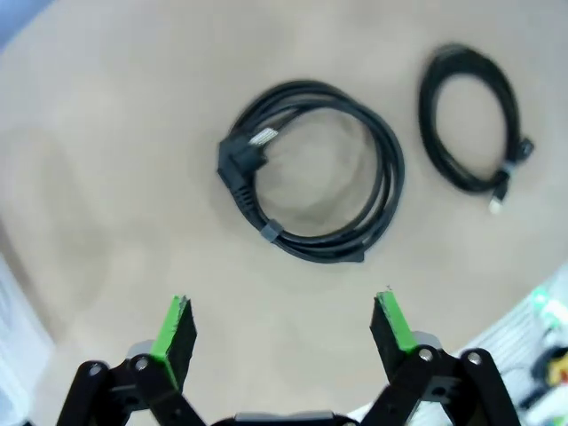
[request] Any idea how far the spot at 55,17 is from the spot at 327,259, in cm? Leave out the unit.
[reply] 37.1
[request] How far does the spot at 238,247 lie from the point of view of this shot, in cm? Leave out the unit.
[reply] 29.6
[request] The spot at 114,146 and the spot at 238,247: distance, in cm? Leave out the unit.
[reply] 15.1
[request] How far back from the lens is the spot at 327,259, in cm? Leave out the unit.
[reply] 27.1
[request] Depth to the spot at 114,146, please. Report lengths in cm. Leave out the unit.
[reply] 26.4
[request] Depth to the spot at 194,277, please. Report lengths in cm. Leave out the unit.
[reply] 29.7
[request] How far is the spot at 55,17 from me, looking through this camera, in cm? Leave out the unit.
[reply] 22.6
